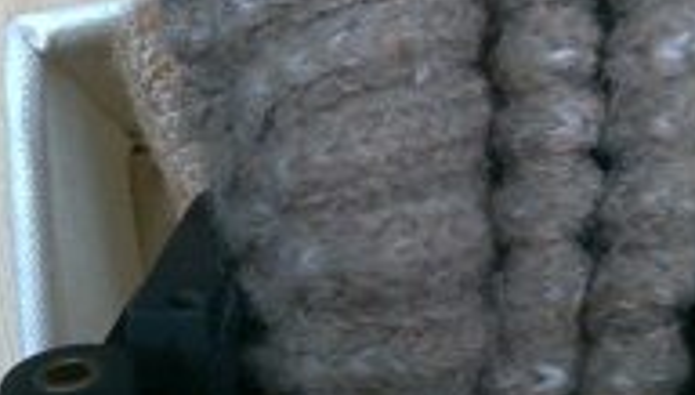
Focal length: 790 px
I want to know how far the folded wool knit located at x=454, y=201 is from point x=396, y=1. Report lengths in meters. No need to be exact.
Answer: 0.02 m
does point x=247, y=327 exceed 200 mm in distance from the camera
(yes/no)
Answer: no
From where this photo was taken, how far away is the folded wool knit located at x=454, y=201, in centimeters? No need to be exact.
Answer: 8 cm
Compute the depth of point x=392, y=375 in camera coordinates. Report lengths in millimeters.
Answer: 74 mm
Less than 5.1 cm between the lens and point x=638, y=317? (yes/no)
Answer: no
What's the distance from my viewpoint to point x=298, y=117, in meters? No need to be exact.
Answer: 0.07 m
